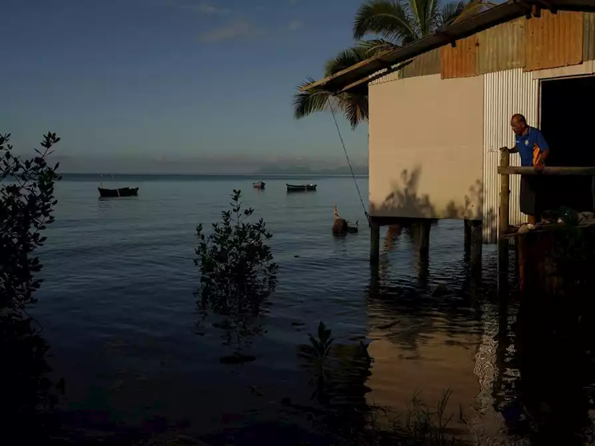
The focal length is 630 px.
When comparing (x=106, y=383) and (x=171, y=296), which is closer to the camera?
(x=106, y=383)

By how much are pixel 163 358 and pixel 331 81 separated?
936 cm

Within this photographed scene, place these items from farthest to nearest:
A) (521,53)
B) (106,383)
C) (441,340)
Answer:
(521,53) → (441,340) → (106,383)

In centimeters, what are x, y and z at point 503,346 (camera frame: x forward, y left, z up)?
(1094, -363, -217)

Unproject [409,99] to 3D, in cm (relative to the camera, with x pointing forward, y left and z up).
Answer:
(1707, -304, 338)

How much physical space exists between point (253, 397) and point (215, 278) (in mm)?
8425

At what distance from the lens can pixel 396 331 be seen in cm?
1238

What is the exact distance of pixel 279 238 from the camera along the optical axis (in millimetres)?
32152

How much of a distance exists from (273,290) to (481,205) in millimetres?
5968

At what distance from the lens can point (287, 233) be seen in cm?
3498

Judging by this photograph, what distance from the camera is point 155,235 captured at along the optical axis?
33207 mm

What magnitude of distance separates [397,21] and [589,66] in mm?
16262

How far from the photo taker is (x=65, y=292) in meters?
17.8

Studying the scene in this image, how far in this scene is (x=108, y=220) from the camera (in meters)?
42.9

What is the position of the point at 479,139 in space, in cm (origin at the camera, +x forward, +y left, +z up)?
(1581, -463, 213)

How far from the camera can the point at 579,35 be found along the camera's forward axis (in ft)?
45.5

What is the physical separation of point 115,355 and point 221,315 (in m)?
3.35

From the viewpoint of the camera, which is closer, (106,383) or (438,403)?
(438,403)

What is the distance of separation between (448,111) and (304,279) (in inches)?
265

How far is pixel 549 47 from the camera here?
14311 millimetres

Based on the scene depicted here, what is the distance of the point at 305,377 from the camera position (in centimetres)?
963

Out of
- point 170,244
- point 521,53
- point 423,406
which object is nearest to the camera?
point 423,406

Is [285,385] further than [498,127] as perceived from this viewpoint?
No
